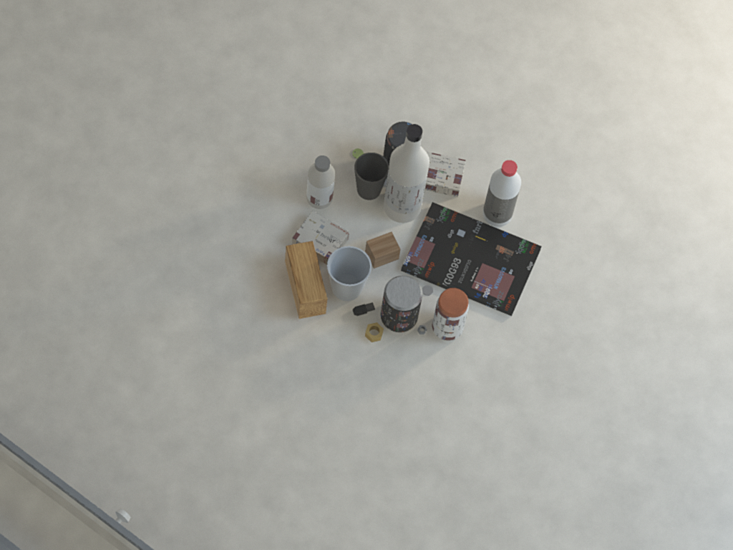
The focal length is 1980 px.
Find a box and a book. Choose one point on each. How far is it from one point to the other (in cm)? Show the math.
Box: at (444, 174), depth ≈ 397.5 cm
Book: at (472, 258), depth ≈ 391.2 cm
Difference across the image ≈ 17.8 cm
Depth difference = 397.5 - 391.2 = 6.3 cm
Straight-line distance = √(difference across the image² + depth difference²) = √(17.8² + 6.3²) = 18.9 cm
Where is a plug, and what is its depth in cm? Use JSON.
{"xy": [363, 309], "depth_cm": 385.0}
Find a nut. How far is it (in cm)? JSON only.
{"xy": [371, 336], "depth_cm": 382.2}
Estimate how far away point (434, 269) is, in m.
3.897
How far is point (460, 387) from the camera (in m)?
3.805
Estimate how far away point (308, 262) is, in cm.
382.3
